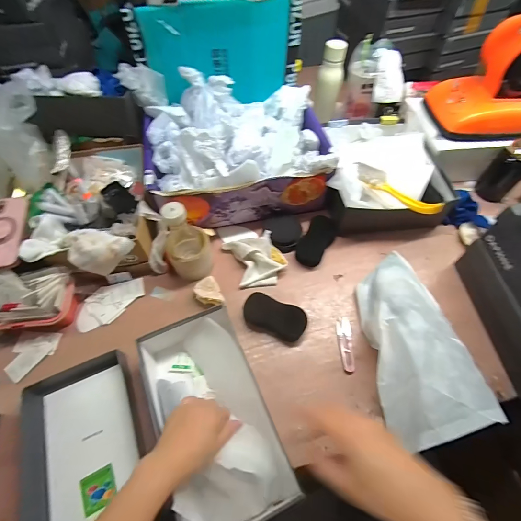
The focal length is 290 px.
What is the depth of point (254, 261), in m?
0.62
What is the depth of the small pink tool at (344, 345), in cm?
56.2
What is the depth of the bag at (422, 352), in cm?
51.0
